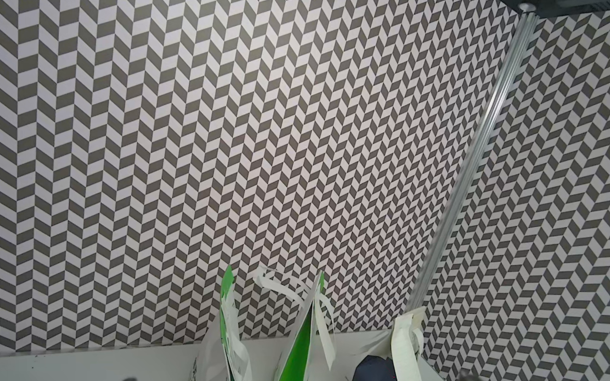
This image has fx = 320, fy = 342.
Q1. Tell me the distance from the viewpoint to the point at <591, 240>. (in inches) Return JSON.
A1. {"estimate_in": 27.7}

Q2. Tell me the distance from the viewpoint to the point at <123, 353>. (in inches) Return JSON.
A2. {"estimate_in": 24.7}

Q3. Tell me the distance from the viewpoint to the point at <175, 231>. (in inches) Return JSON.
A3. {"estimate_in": 25.0}

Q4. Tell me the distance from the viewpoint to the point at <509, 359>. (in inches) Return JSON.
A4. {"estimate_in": 31.8}

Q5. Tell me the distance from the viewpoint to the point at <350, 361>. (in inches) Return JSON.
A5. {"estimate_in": 33.3}

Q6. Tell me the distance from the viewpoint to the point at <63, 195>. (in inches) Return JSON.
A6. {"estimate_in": 21.1}

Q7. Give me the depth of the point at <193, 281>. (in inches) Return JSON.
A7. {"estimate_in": 26.9}

